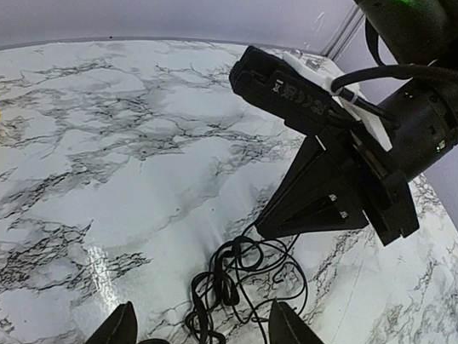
**After a vertical flip of this frame, where would the marble at 123,162 appear: right or left? Answer in JSON.**
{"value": "left"}

**If this photo were cut into a left photo and a right photo, which one, left or right, would the marble at 123,162 mostly be missing from? Answer in JSON.**
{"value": "right"}

